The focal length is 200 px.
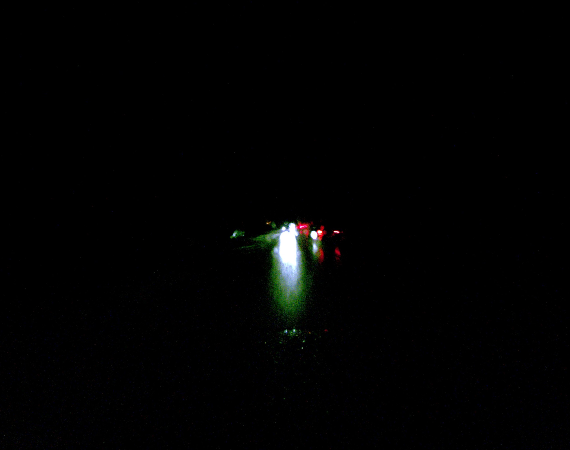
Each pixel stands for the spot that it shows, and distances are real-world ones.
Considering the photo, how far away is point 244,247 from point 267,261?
294 inches

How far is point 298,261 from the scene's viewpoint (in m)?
9.06

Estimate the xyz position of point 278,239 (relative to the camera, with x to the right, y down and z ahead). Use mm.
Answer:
(-868, 1389, 22853)

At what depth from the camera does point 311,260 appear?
30.2ft

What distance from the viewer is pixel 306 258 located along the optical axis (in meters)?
9.84

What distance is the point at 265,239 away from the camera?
23.6 metres

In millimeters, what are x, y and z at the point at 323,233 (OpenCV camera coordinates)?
(2681, 423, 14296)

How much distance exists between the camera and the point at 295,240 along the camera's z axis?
825 inches

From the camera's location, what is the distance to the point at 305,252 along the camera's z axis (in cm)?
1189

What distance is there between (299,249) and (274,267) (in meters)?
5.21

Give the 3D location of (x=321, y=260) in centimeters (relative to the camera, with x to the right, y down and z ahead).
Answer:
(161, 153, 920)

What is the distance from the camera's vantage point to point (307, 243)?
17.1 m

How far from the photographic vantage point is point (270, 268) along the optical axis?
8.04 m

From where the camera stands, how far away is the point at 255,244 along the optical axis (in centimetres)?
1807
